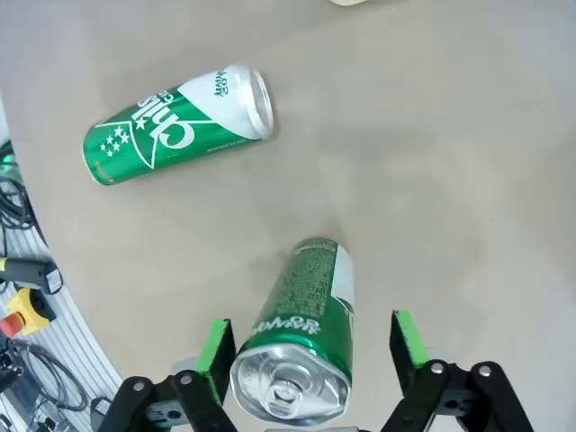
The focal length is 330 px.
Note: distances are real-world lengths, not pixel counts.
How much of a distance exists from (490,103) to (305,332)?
210mm

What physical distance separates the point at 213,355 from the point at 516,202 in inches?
9.56

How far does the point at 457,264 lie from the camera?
235 mm

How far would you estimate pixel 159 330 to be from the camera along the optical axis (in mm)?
293

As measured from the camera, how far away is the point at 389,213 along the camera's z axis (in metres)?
0.233

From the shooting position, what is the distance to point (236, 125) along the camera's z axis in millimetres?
186

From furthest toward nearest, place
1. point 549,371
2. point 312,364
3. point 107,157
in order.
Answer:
point 549,371 → point 107,157 → point 312,364

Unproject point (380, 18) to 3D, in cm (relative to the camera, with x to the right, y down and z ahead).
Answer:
(6.6, -14.8, 19.6)

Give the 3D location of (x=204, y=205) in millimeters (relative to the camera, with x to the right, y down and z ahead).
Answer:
(-67, -13, 252)

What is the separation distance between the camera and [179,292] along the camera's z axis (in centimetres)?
27.6

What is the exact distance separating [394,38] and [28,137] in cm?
36.7

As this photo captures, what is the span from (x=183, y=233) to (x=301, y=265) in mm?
127

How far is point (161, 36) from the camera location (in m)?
0.220

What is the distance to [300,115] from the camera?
0.224 meters

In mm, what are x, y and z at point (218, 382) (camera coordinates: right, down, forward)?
(-26, 59, 107)

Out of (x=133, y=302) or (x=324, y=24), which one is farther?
(x=133, y=302)

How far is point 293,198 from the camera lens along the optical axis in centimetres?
24.0

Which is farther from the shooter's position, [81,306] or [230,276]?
[81,306]

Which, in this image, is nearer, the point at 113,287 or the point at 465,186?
the point at 465,186

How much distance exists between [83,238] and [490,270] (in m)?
0.378

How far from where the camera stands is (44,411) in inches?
22.67

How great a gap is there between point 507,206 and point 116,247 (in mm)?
343

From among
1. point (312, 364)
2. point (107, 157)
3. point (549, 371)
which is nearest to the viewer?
point (312, 364)
